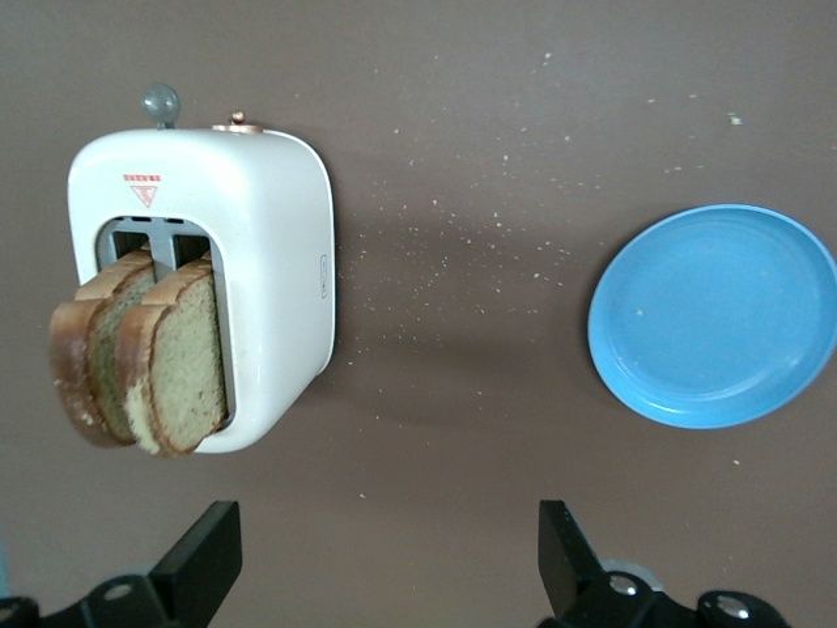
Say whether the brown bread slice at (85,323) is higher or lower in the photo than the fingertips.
The brown bread slice at (85,323) is higher in the photo.
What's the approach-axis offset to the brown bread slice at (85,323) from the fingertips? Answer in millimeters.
That'd be 111 millimeters.
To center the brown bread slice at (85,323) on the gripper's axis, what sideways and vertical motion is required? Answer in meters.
Move the gripper 0.172 meters to the left and 0.050 meters up.
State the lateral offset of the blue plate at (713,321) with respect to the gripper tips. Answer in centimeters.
I'd say 26.2 centimeters to the right.
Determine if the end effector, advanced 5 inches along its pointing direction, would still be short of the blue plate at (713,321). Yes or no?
yes
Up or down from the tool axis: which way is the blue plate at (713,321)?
In the gripper's own frame, the vertical direction toward the blue plate at (713,321) is up.
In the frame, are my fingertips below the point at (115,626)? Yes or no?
No.
